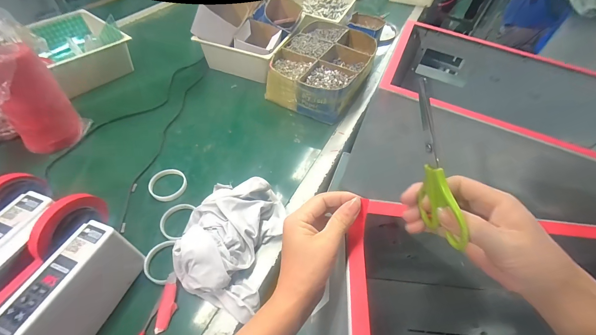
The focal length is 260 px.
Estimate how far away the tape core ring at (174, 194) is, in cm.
62.6
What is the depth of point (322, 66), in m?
0.837
